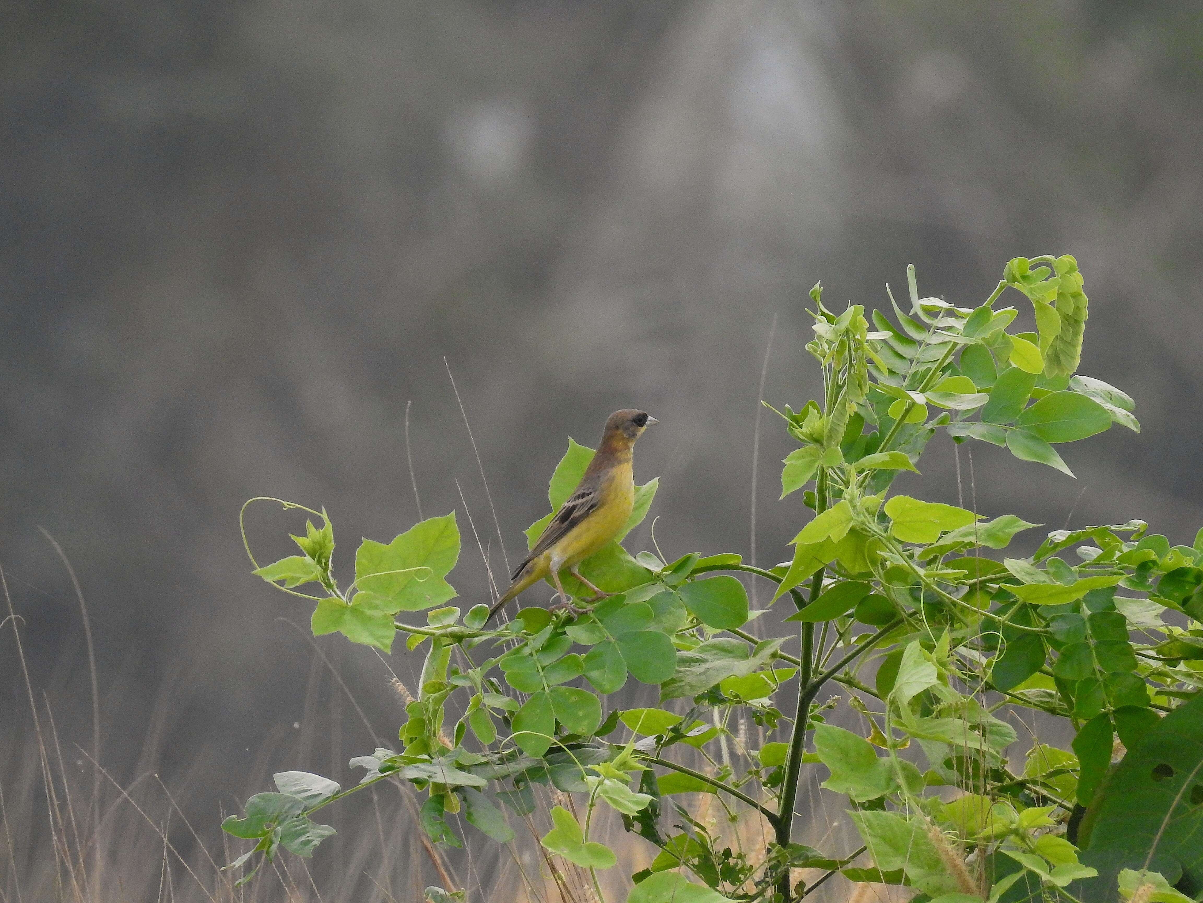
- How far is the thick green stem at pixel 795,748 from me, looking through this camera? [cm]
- 97 centimetres.
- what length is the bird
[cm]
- 17 centimetres.
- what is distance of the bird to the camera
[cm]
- 104 centimetres.
